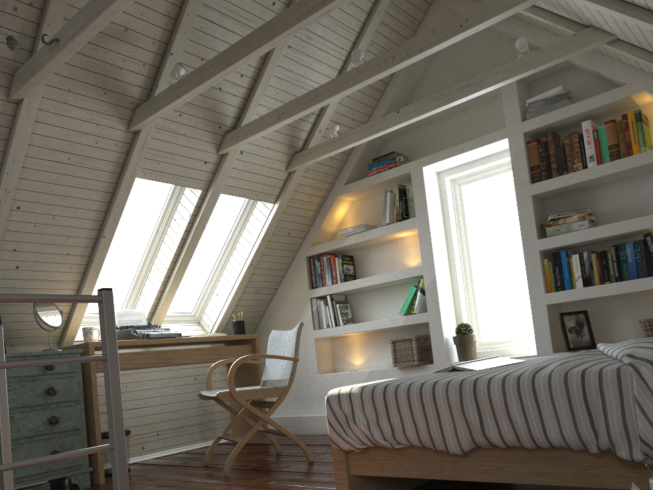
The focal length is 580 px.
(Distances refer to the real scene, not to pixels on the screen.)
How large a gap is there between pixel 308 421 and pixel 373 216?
165 centimetres

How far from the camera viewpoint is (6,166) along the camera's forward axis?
2857mm

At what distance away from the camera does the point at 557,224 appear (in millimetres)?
3422

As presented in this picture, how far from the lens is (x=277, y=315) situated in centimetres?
480

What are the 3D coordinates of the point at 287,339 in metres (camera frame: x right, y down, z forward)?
(-0.24, 0.57, 3.50)

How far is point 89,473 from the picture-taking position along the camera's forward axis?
3.20 m

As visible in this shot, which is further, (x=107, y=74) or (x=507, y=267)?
(x=507, y=267)

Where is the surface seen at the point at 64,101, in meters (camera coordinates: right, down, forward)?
(-1.26, -0.68, 2.91)

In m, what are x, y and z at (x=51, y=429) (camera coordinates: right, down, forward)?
(-1.45, 0.97, 2.98)

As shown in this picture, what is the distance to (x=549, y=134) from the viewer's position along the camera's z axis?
3.52 metres

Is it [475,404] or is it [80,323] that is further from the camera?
[80,323]

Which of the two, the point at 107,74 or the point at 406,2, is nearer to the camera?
the point at 107,74

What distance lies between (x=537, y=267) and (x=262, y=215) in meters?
1.93

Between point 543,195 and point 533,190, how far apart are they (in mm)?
91

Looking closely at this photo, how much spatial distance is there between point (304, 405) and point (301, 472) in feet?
5.52

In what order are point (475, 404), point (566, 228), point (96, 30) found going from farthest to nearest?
point (566, 228), point (96, 30), point (475, 404)

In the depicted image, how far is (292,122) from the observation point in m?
3.91

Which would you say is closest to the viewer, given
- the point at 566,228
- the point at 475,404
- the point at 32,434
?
the point at 475,404

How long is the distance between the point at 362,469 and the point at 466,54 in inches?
122

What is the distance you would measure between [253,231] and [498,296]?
1.81 metres

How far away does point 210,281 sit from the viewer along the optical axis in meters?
4.56

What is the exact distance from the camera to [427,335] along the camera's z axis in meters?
4.02

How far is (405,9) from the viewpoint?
3978 mm
